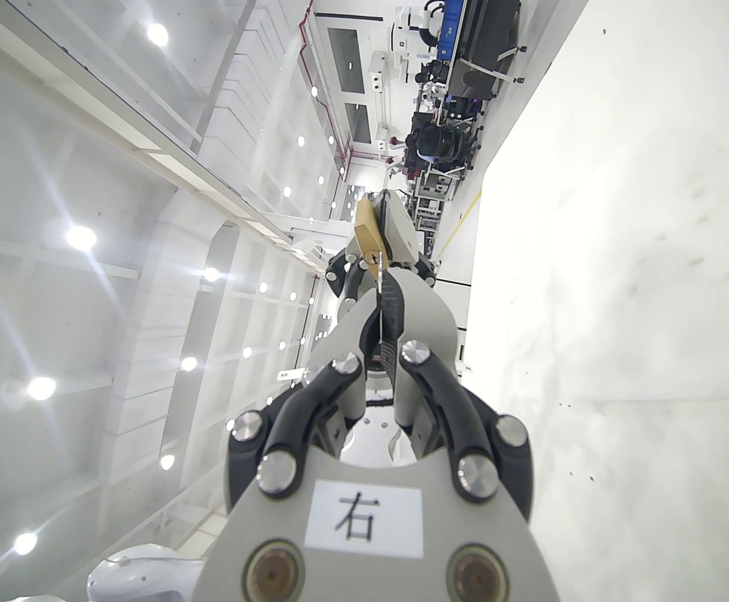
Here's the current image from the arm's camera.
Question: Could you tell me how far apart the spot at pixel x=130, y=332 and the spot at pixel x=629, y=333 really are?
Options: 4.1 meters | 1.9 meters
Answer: 4.1 meters

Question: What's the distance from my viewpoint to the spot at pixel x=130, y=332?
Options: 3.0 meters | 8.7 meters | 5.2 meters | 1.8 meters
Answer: 3.0 meters

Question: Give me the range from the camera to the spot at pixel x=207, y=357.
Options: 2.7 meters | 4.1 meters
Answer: 4.1 meters

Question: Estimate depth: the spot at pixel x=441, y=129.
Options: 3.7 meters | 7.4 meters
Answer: 3.7 meters

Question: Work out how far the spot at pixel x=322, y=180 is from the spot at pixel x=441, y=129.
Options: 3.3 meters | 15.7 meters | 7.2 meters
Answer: 3.3 meters

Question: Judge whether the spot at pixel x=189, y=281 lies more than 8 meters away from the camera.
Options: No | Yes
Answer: No

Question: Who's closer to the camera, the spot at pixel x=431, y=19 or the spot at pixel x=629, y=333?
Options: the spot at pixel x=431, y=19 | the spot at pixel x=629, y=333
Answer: the spot at pixel x=629, y=333

